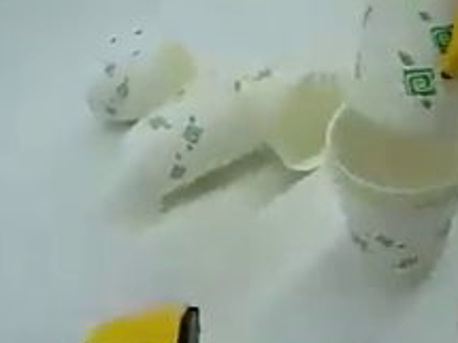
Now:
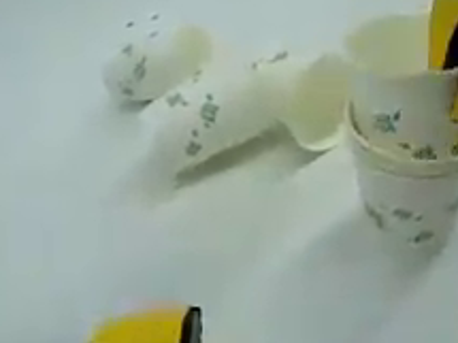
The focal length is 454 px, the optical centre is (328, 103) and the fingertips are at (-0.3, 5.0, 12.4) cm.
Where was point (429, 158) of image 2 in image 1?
[415, 184]
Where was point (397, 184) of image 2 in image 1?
[383, 212]
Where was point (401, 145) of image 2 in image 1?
[387, 170]
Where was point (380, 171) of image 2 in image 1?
[365, 200]
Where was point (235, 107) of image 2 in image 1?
[220, 128]
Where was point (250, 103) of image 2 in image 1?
[234, 123]
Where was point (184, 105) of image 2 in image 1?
[167, 128]
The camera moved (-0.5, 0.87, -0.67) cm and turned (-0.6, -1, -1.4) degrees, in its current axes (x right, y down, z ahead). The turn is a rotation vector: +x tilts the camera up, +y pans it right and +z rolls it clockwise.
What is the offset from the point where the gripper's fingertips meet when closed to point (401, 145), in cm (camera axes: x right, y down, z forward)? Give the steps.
In image 1: (387, 170)
Lens distortion: small
Corrected for the turn = (387, 170) rotated by (0.6, 1, 1.4) degrees = (393, 167)
Shift in y = 167 - 145 = 22 px
Pixels from centre = 167 - 103 = 64 px
Depth = (focal length * move down - pixels from centre * move ahead) / shift = (454 * 0.87 - 64 * (-0.67)) / 22 = (394.98 - (-42.88)) / 22 = 437.86 / 22 = 19.9 cm
Right of the camera = (x - centre x) * depth / focal length = (401 - 328) * 19.9 / 454 = 3.2 cm
Down from the camera = (y - centre y) * depth / focal length = (145 - 103) * 19.9 / 454 = 1.8 cm
Offset = (right, down, depth) - fingertips = (3.2, 1.8, 19.9) - (-0.3, 5.0, 12.4) = (3.5, -3.2, 7.5) cm
If I closed now, would that point be between the fingertips? no
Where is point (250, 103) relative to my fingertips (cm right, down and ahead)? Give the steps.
In image 1: (234, 123)
Lens distortion: small
Corrected for the turn = (234, 123) rotated by (0.6, 1, 1.4) degrees = (242, 116)
Shift in y = 116 - 103 = 13 px
Pixels from centre = 116 - 103 = 13 px
Depth = (focal length * move down - pixels from centre * move ahead) / shift = (454 * 0.87 - 13 * (-0.67)) / 13 = (394.98 - (-8.71)) / 13 = 403.69 / 13 = 31.1 cm
Right of the camera = (x - centre x) * depth / focal length = (250 - 328) * 31.1 / 454 = -5.3 cm
Down from the camera = (y - centre y) * depth / focal length = (103 - 103) * 31.1 / 454 = 0.0 cm
Offset = (right, down, depth) - fingertips = (-5.3, 0.0, 31.1) - (-0.3, 5.0, 12.4) = (-5.0, -5.0, 18.7) cm
If I closed now, would that point be between the fingertips? no
